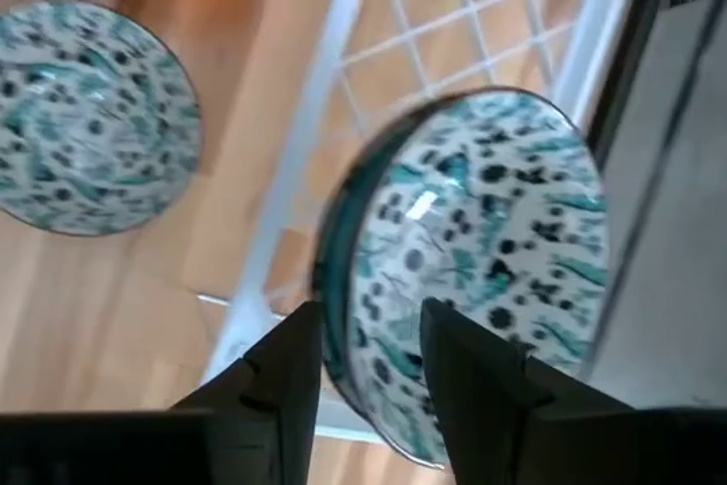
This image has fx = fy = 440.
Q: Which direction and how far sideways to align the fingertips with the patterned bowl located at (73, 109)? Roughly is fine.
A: Left by 169 millimeters.
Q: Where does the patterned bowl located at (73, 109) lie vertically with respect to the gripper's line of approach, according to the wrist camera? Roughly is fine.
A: Up by 40 millimeters.
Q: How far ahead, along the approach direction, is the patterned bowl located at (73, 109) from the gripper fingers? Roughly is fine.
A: 179 millimeters.
